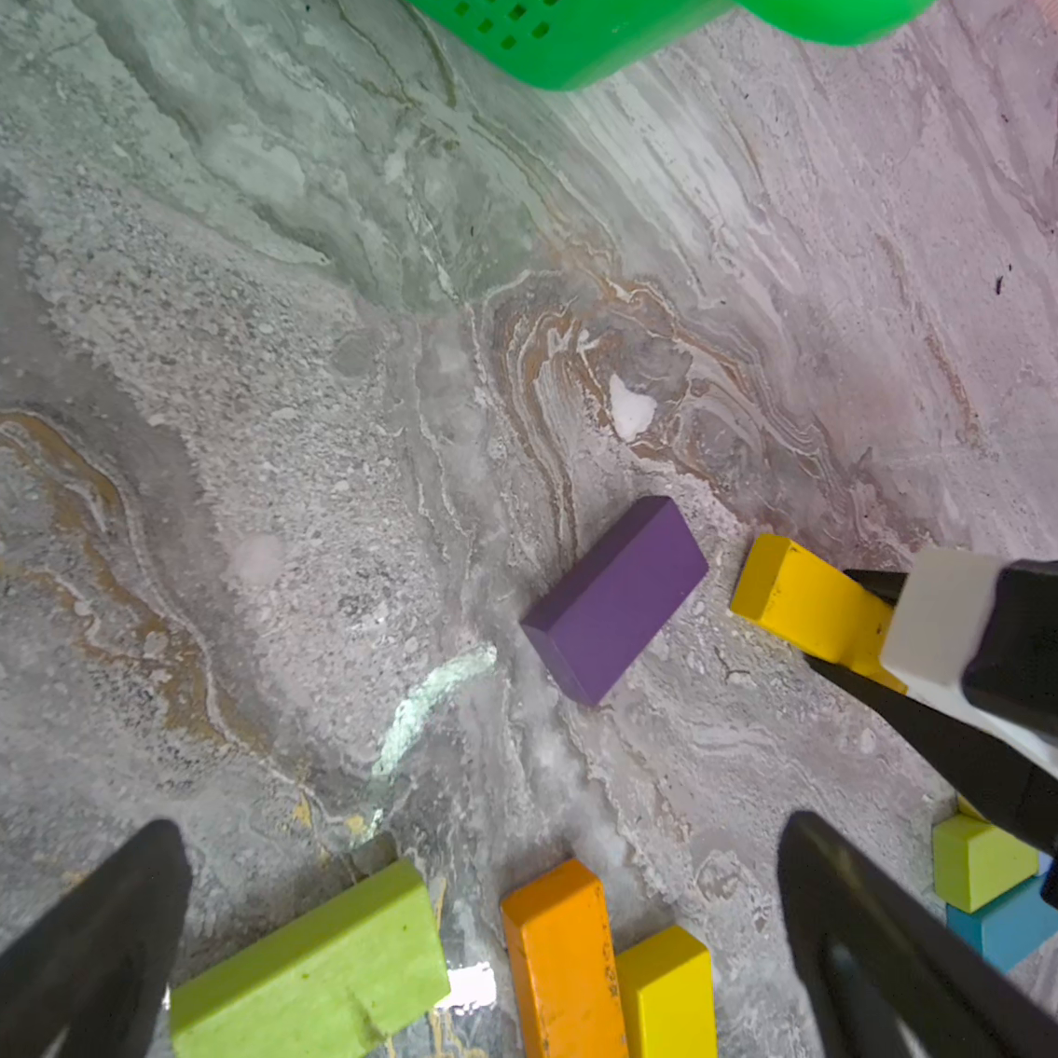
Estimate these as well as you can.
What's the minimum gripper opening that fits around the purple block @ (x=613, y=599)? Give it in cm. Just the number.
3
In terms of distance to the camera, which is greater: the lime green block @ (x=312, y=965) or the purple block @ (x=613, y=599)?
purple block
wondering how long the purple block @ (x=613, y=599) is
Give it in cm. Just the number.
6
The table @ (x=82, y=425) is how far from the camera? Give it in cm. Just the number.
14
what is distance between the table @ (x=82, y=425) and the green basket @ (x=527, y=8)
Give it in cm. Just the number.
14
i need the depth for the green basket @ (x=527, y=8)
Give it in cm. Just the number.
15
